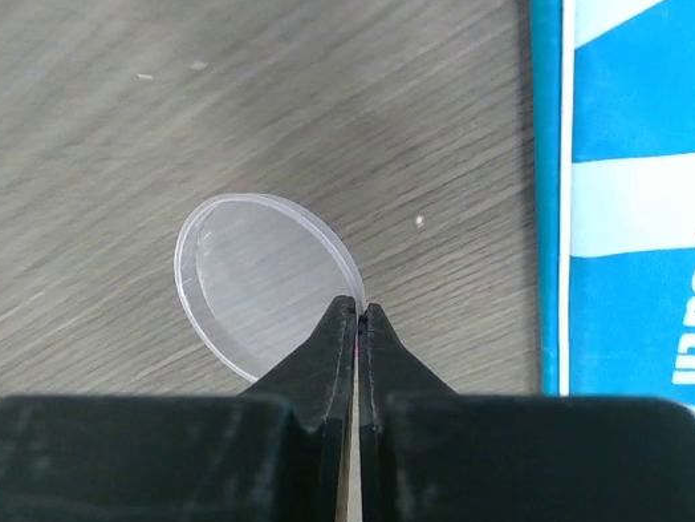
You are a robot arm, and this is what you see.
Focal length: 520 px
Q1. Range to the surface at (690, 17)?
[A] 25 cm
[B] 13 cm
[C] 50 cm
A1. B

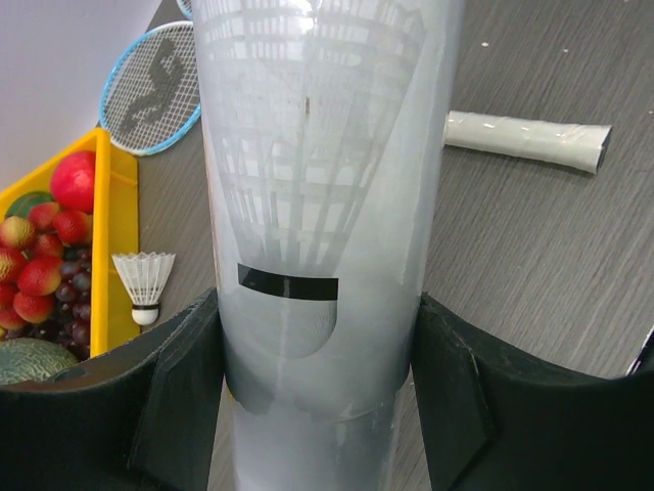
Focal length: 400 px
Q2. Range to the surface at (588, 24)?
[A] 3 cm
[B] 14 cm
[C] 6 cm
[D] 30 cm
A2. D

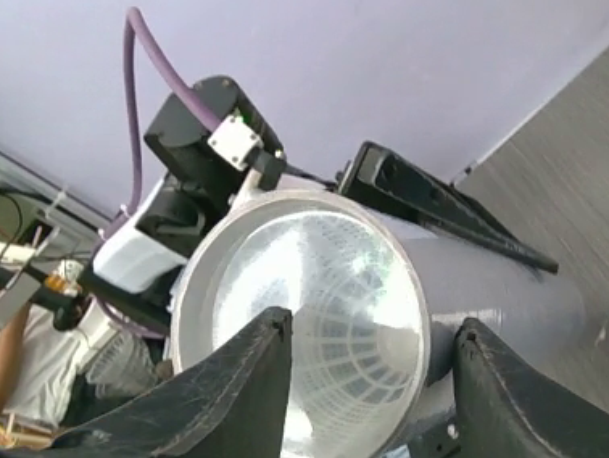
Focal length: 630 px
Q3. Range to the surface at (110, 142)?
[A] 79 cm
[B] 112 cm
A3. A

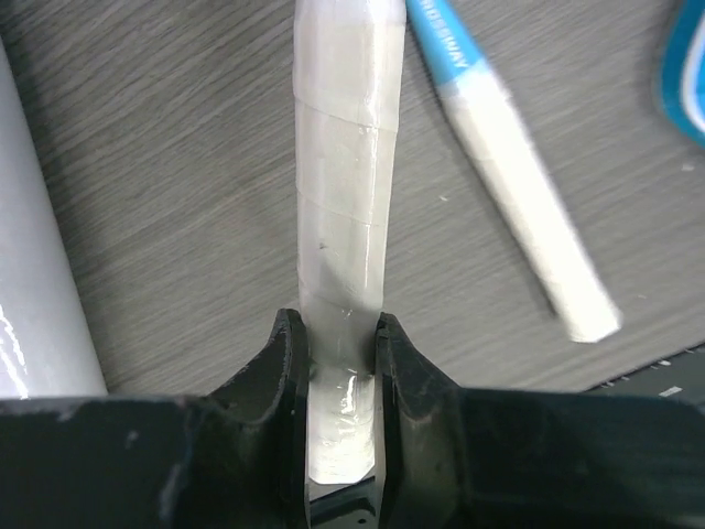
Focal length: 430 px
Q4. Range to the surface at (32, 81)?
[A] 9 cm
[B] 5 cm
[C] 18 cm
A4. C

